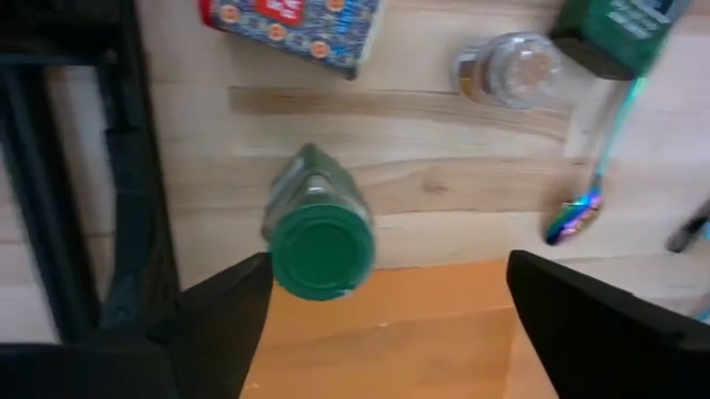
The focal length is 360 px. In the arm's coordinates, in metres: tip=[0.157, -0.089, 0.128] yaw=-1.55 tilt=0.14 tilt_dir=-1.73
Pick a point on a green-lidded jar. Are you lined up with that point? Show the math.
Green-lidded jar: pixel (318, 249)
Where the gripper would land: (369, 213)
Offset right in the picture: about -0.021 m
Offset up in the picture: about -0.011 m
Picture right, in the arm's axes = (cos(yaw), sin(yaw)) = (cos(-1.55), sin(-1.55)) = (0.021, -1.000)
Picture up, in the arm's axes = (-sin(yaw), cos(yaw)) = (1.000, 0.021)
Move = offset right * picture right + offset up * picture up = -0.021 * (0.021, -1.000) + (-0.011) * (1.000, 0.021) = (-0.011, 0.021) m
Target = tip + move = (0.157, -0.089) + (-0.011, 0.021) = (0.146, -0.068) m
Length of the move = sqrt((-0.011)^2 + 0.021^2) = 0.024 m
Lined up (within 0.02 m)? 0.024 >= 0.02, so no
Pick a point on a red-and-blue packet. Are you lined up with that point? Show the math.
Red-and-blue packet: pixel (294, 28)
Where the gripper would land: (369, 213)
Offset right in the picture: about -0.027 m
Offset up in the picture: about 0.073 m
Picture right, in the arm's axes = (cos(yaw), sin(yaw)) = (cos(-1.55), sin(-1.55)) = (0.021, -1.000)
Picture up, in the arm's axes = (-sin(yaw), cos(yaw)) = (1.000, 0.021)
Move = offset right * picture right + offset up * picture up = -0.027 * (0.021, -1.000) + 0.073 * (1.000, 0.021) = (0.072, 0.029) m
Target = tip + move = (0.157, -0.089) + (0.072, 0.029) = (0.229, -0.060) m
Length of the move = sqrt(0.072^2 + 0.029^2) = 0.078 m
Lined up (within 0.02 m)? 0.078 >= 0.02, so no
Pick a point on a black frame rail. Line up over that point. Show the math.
Black frame rail: pixel (50, 166)
Where the gripper would land: (369, 213)
Offset right in the picture: about -0.168 m
Offset up in the picture: about 0.004 m
Picture right, in the arm's axes = (cos(yaw), sin(yaw)) = (cos(-1.55), sin(-1.55)) = (0.021, -1.000)
Picture up, in the arm's axes = (-sin(yaw), cos(yaw)) = (1.000, 0.021)
Move = offset right * picture right + offset up * picture up = -0.168 * (0.021, -1.000) + 0.004 * (1.000, 0.021) = (0.000, 0.168) m
Target = tip + move = (0.157, -0.089) + (0.000, 0.168) = (0.157, 0.079) m
Length of the move = sqrt(0.000^2 + 0.168^2) = 0.168 m
Lined up before the move (within 0.02 m)? 0.168 >= 0.02, so no
